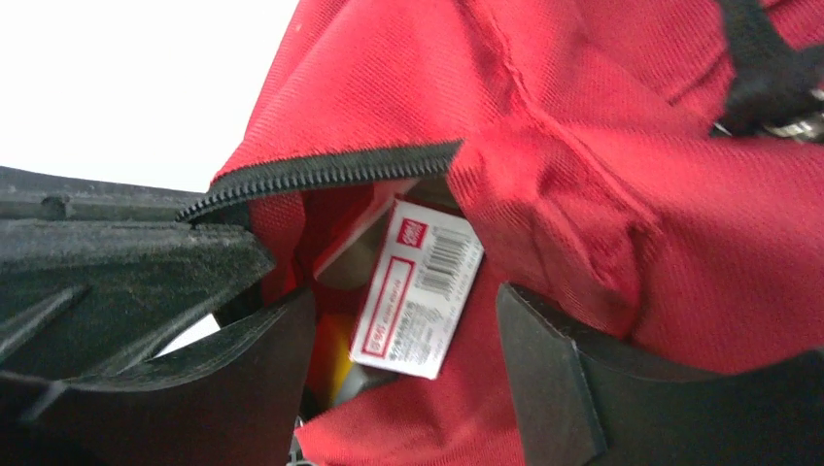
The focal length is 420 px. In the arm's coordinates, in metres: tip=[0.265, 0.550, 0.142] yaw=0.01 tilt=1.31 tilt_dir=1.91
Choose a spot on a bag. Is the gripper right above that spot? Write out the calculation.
Bag: at (550, 102)
Spot straight below the gripper: (407, 289)
Offset right in the image: about 0.072 m
Offset up in the image: about 0.034 m
Image right, in the arm's axes = (cos(yaw), sin(yaw)) = (cos(0.01), sin(0.01)) = (1.000, 0.010)
Image up, in the arm's axes = (-sin(yaw), cos(yaw)) = (-0.010, 1.000)
Move = offset right * image right + offset up * image up = 0.072 * (1.000, 0.010) + 0.034 * (-0.010, 1.000) = (0.072, 0.035) m
Goal = tip + move = (0.265, 0.550) + (0.072, 0.035) = (0.337, 0.585) m
Length of the move = sqrt(0.072^2 + 0.035^2) = 0.080 m
Lined up (within 0.02 m)? 0.080 >= 0.02, so no
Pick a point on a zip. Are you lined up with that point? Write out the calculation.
Zip: at (333, 170)
Spot straight below the gripper: (407, 289)
Offset right in the image: about 0.044 m, after correcting for the viewing angle (in raw pixels, the point is left of the landing spot)
Offset up in the image: about 0.015 m
Image right, in the arm's axes = (cos(yaw), sin(yaw)) = (cos(0.01), sin(0.01)) = (1.000, 0.010)
Image up, in the arm's axes = (-sin(yaw), cos(yaw)) = (-0.010, 1.000)
Move = offset right * image right + offset up * image up = 0.044 * (1.000, 0.010) + 0.015 * (-0.010, 1.000) = (0.044, 0.015) m
Goal = tip + move = (0.265, 0.550) + (0.044, 0.015) = (0.309, 0.565) m
Length of the move = sqrt(0.044^2 + 0.015^2) = 0.046 m
Lined up (within 0.02 m)? 0.046 >= 0.02, so no
